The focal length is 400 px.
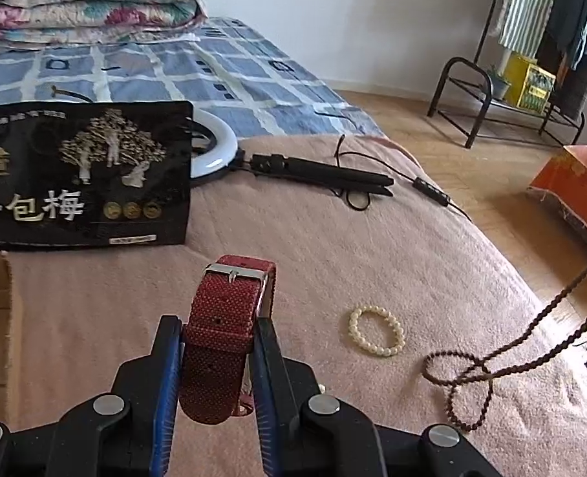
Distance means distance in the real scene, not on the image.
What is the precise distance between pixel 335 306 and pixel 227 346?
0.296 meters

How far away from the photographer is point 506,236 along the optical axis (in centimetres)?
130.0

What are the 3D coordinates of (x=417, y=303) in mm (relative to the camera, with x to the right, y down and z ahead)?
(142, 72, 432)

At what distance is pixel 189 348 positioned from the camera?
111 mm

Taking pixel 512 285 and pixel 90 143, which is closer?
pixel 90 143

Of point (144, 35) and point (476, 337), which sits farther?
point (144, 35)

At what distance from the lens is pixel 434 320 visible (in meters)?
0.418

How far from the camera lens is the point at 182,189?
0.368 meters

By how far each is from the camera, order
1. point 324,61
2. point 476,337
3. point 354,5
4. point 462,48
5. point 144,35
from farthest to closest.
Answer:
point 462,48, point 324,61, point 354,5, point 144,35, point 476,337

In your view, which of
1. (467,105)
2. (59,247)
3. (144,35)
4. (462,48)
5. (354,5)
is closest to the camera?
(59,247)

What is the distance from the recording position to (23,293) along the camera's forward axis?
0.303m

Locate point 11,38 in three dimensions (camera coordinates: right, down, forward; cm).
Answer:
(-69.2, -52.1, 73.4)

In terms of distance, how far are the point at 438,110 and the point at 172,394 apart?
2.163 m

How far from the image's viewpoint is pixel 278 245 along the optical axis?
44.6 centimetres

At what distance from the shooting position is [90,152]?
32.1cm

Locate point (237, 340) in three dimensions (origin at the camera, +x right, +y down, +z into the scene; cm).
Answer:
(-1.5, 2.9, 11.0)

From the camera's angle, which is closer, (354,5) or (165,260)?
(165,260)

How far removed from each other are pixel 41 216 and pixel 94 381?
169mm

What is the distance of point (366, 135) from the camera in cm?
78.5

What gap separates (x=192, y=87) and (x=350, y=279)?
55.5 centimetres

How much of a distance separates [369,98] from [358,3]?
1.660 ft

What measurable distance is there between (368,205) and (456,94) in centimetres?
204.7

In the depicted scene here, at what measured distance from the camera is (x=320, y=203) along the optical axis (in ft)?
1.747
